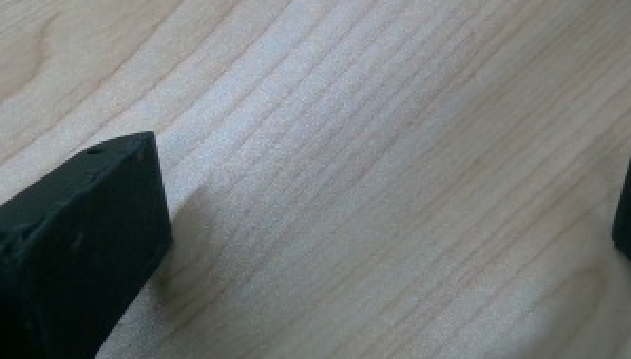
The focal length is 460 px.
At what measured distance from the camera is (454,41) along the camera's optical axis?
111 mm

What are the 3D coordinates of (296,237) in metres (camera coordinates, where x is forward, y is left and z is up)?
(0.098, 0.004, -0.012)

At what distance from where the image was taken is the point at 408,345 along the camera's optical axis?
0.089 metres

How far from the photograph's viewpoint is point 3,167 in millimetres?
109

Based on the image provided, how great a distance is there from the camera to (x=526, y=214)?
0.095 m

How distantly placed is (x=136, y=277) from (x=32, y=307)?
0.069 ft

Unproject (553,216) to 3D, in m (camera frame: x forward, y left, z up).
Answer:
(0.094, -0.052, -0.008)

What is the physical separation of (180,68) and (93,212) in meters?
0.055

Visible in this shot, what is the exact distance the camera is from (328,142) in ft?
0.344

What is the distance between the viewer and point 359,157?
0.338ft

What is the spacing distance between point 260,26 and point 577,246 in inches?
3.57

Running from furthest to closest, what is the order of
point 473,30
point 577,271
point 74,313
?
point 473,30 → point 577,271 → point 74,313

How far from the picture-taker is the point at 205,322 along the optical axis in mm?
94

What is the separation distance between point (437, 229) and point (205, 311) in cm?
5.0

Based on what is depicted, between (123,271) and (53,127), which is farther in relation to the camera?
(53,127)

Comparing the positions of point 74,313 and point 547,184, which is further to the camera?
point 547,184

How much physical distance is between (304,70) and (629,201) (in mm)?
75

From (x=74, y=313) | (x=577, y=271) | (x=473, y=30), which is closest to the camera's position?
(x=74, y=313)

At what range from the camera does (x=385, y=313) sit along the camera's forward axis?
0.299 feet

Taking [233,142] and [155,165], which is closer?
[155,165]

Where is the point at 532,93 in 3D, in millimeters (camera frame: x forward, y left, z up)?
(105, -52, 20)

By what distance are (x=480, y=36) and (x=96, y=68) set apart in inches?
3.77

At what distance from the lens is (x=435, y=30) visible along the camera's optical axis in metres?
0.113
